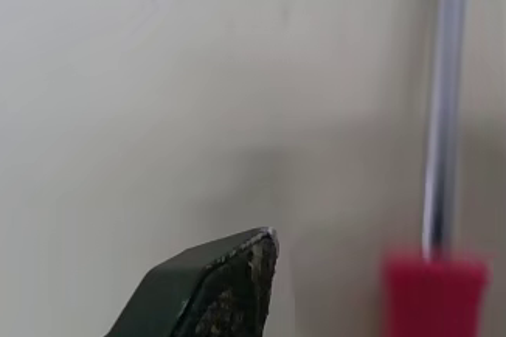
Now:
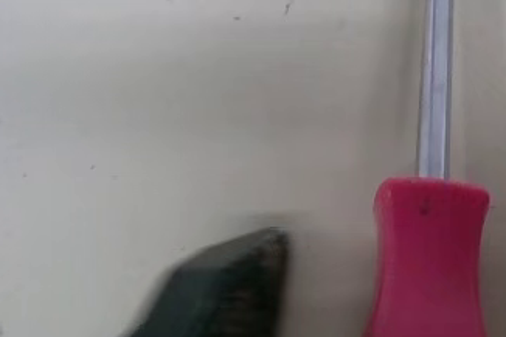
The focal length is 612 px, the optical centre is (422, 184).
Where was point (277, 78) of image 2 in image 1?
[279, 91]
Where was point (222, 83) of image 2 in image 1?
[222, 95]
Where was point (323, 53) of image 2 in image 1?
[326, 62]
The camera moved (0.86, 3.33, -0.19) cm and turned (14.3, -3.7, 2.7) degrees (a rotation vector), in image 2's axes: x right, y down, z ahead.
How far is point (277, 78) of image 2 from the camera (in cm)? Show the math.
Same point in image 1: (279, 91)
Lens distortion: small
Corrected for the turn = (279, 91) rotated by (-14.3, 3.7, -2.7) degrees = (320, 251)
Parallax in y = 251 - 78 = 173 px
Pixels from centre = 251 - 184 = 67 px
Depth = (focal length × move down - pixels from centre × move ahead) / parallax = (612 × 3.33 - 67 × (-0.19)) / 173 = (2037.96 - (-12.73)) / 173 = 2050.69 / 173 = 11.9 cm
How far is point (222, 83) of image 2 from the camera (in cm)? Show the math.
Same point in image 1: (222, 95)
Lens distortion: small
Corrected for the turn = (222, 95) rotated by (-14.3, 3.7, -2.7) degrees = (265, 257)
Parallax in y = 257 - 83 = 174 px
Pixels from centre = 257 - 184 = 73 px
Depth = (focal length × move down - pixels from centre × move ahead) / parallax = (612 × 3.33 - 73 × (-0.19)) / 174 = (2037.96 - (-13.87)) / 174 = 2051.83 / 174 = 11.8 cm
